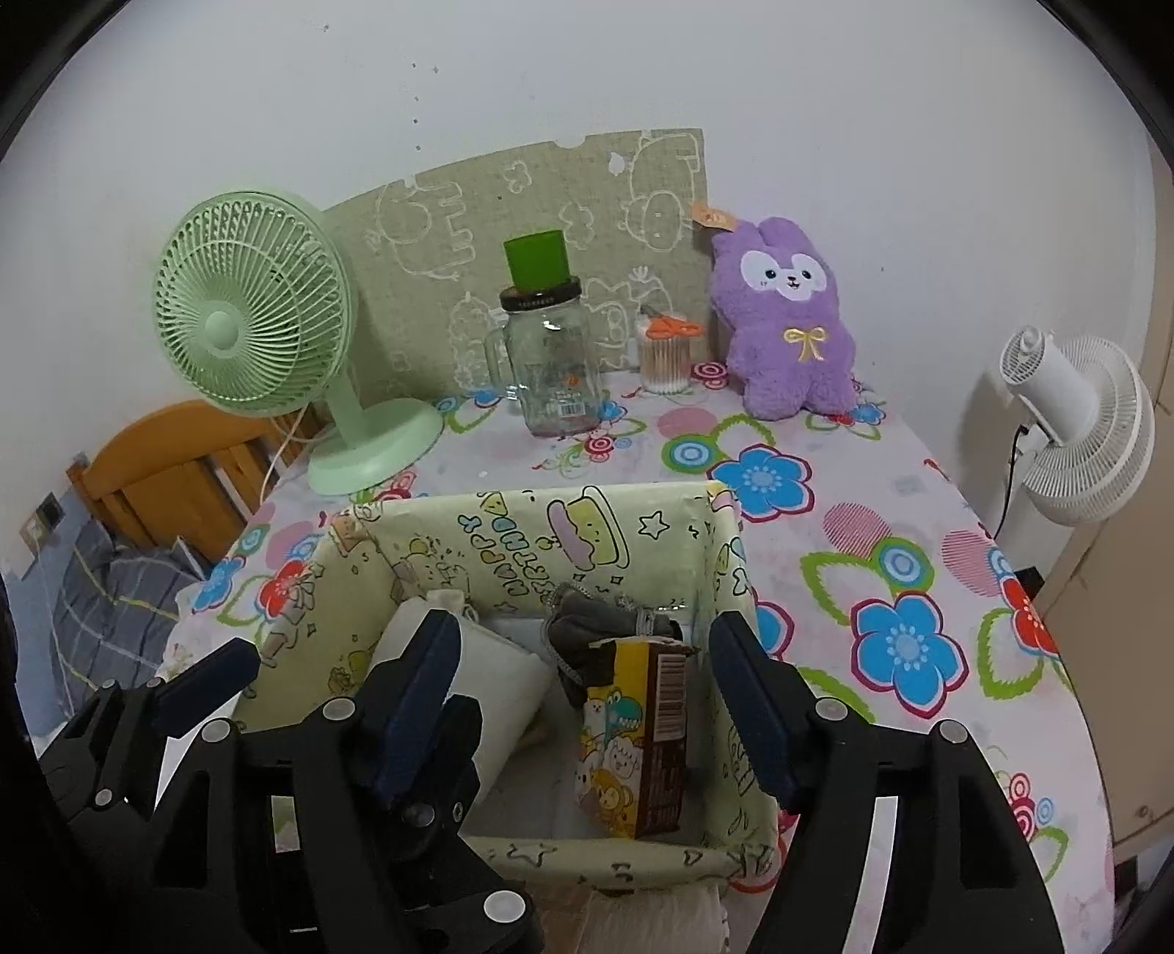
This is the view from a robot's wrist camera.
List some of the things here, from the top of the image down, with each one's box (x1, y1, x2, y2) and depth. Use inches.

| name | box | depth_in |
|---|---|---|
| green fan | [155, 192, 442, 495] | 9.8 |
| purple plush toy | [710, 217, 857, 420] | 14.3 |
| glass mason jar mug | [484, 296, 602, 437] | 14.8 |
| cotton swab container | [636, 313, 704, 395] | 16.7 |
| white pouch | [371, 590, 555, 804] | 7.0 |
| yellow snack box | [577, 638, 691, 838] | 5.2 |

